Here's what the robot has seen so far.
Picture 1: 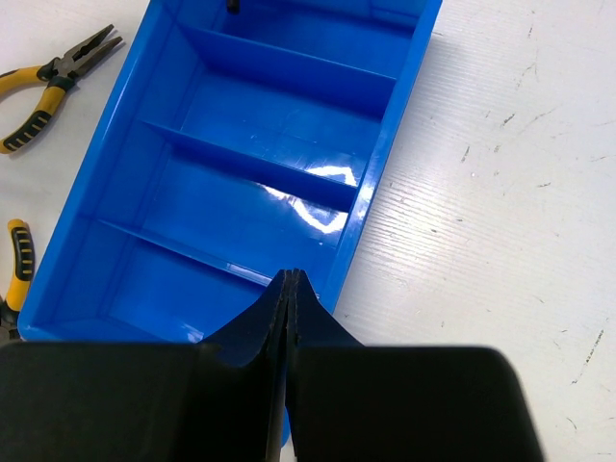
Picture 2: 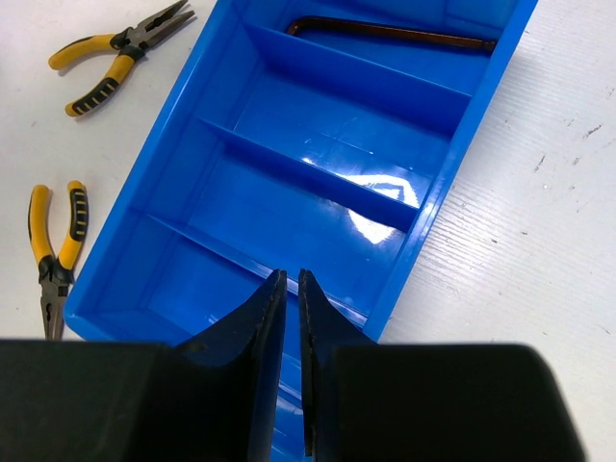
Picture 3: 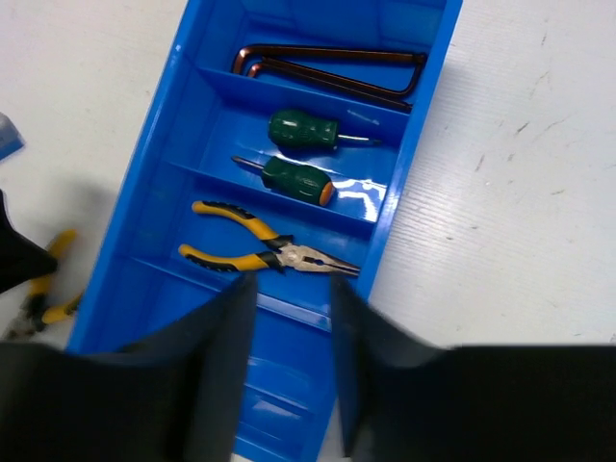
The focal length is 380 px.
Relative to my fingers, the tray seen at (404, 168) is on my right.
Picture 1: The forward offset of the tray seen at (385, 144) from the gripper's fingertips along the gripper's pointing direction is 109 millimeters.
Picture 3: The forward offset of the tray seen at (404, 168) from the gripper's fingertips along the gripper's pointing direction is 105 millimeters.
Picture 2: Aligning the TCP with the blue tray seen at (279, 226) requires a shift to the left.
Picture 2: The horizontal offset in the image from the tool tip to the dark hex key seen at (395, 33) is 77 millimeters to the right.
